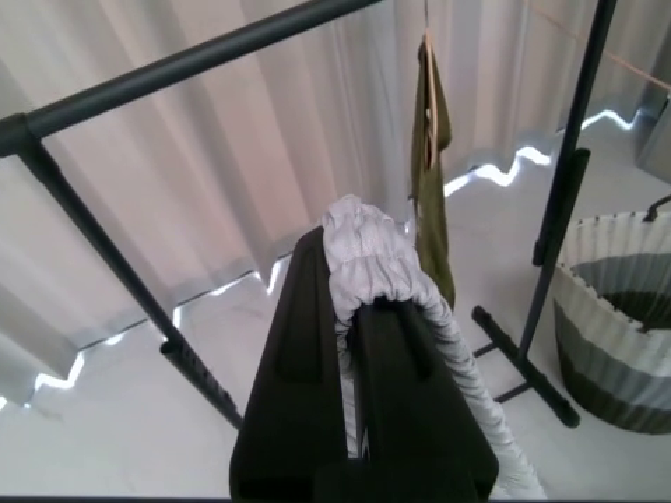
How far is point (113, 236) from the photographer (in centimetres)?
133.1

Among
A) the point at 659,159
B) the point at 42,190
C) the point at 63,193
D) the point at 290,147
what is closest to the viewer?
the point at 63,193

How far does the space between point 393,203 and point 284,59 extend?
676 mm

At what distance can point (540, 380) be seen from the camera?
1.285m

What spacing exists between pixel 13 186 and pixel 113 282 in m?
0.469

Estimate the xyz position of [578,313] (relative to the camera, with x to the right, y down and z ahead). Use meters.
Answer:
(0.515, 0.133, 1.005)

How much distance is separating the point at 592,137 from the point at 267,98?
1.378 m

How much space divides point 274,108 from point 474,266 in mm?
848

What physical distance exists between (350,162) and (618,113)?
4.011ft

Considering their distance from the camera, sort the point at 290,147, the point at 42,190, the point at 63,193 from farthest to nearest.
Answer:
1. the point at 290,147
2. the point at 42,190
3. the point at 63,193

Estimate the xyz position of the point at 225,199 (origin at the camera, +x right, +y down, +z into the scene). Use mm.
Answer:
(-347, -166, 1408)

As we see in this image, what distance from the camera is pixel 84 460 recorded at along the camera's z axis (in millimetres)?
1347

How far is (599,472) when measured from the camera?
1136 millimetres

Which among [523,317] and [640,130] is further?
[640,130]

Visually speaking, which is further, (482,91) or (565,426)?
(482,91)

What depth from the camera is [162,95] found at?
3.717ft

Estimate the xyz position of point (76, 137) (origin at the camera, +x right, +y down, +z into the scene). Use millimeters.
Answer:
(-674, -298, 1118)

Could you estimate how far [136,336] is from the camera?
164.3 centimetres

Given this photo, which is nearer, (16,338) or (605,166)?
(16,338)

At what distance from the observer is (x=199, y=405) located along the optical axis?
1.413 meters

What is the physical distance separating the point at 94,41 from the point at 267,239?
841mm

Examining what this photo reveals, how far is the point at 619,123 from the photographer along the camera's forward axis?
6.354 ft

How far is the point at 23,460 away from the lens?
137.6 cm
